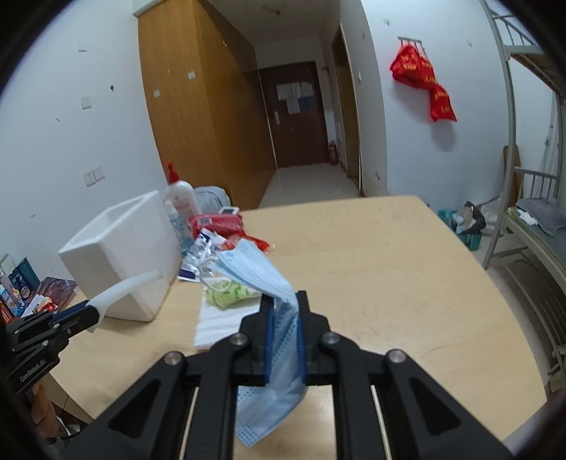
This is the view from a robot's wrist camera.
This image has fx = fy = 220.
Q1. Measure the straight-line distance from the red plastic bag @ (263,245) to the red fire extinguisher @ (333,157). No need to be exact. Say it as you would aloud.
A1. three thousand seven hundred twenty-three millimetres

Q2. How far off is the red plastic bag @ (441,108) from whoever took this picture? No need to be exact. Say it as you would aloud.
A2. one thousand four millimetres

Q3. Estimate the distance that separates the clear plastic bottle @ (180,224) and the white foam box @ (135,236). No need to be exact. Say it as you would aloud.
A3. one hundred forty-five millimetres

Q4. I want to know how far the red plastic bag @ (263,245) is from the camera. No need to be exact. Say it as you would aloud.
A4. four hundred four millimetres

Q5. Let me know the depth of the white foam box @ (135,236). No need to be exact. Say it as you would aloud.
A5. two hundred eighty-two millimetres

